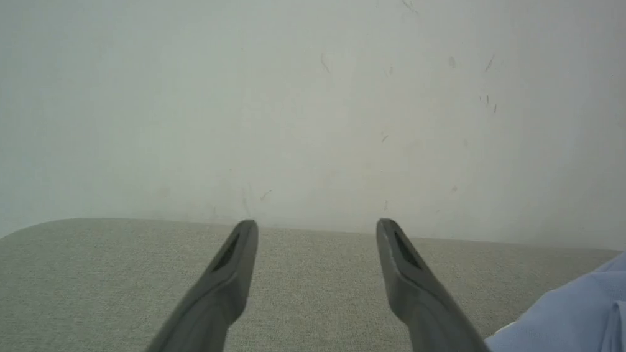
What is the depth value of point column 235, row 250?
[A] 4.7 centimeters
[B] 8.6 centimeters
B
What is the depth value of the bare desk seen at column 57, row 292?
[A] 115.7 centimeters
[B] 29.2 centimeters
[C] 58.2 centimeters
B
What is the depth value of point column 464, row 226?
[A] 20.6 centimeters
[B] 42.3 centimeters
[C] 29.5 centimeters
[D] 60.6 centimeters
D
